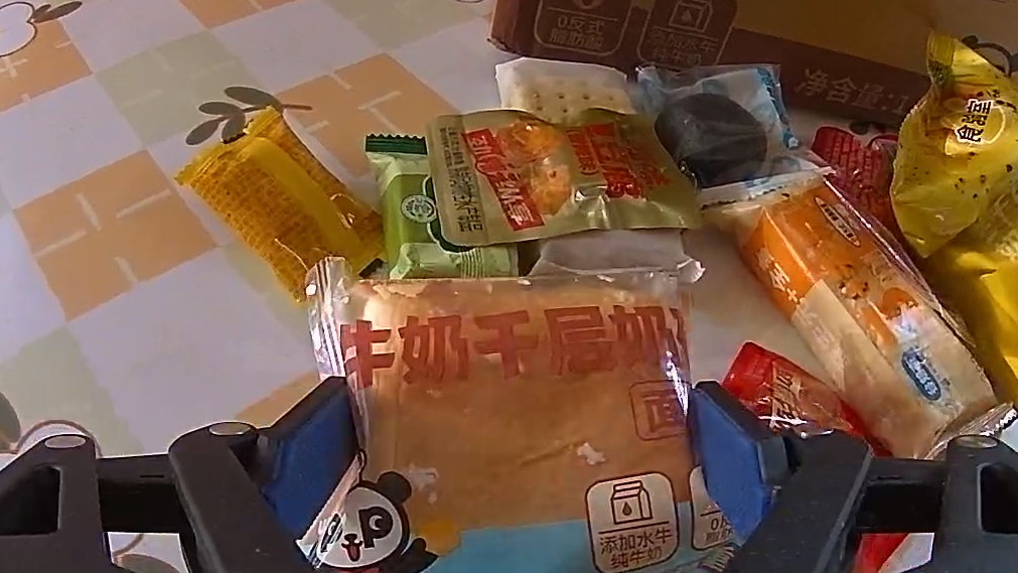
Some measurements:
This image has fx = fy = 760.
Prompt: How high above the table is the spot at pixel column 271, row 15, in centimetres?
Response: 0.0

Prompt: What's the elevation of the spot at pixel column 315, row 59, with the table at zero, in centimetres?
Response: 0.0

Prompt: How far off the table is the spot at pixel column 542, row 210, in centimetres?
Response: 2.2

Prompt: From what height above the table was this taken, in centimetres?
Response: 19.1

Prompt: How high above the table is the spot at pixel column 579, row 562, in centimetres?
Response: 5.3

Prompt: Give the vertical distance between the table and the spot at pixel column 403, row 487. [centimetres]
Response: 5.6

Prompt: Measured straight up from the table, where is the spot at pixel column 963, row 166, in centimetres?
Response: 6.1

